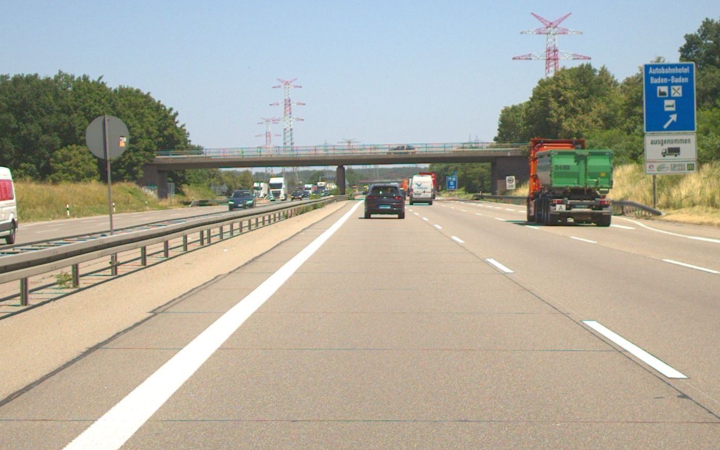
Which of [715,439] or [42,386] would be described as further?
[42,386]

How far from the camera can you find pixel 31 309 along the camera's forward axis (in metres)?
22.3

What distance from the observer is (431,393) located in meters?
13.1

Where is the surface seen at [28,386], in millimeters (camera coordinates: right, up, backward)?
(-2492, -1207, -13455)

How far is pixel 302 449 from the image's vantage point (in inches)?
406

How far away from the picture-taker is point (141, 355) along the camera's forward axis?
52.1 feet

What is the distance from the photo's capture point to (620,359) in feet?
51.6

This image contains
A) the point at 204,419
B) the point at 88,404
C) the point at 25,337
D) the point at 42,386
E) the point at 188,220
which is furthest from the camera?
the point at 188,220

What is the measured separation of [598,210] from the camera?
234ft

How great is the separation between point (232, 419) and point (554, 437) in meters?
2.14

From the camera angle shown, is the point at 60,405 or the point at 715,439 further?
the point at 60,405

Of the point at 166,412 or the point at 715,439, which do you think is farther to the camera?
the point at 166,412

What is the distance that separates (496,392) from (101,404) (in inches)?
114

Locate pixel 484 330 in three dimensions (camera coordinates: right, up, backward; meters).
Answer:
(1.31, -1.11, -18.80)

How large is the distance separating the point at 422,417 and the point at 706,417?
1.89 m

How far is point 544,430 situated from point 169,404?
2.77 meters

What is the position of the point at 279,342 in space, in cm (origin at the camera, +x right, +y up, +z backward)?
(-78, -113, -1729)

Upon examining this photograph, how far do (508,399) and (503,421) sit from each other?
47.2 inches

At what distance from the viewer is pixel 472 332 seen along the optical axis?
18430mm

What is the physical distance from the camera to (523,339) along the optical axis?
17725 millimetres

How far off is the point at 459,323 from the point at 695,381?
18.7 feet

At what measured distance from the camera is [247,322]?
1979 cm

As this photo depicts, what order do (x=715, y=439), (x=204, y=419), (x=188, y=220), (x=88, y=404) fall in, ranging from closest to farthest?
(x=715, y=439) → (x=204, y=419) → (x=88, y=404) → (x=188, y=220)
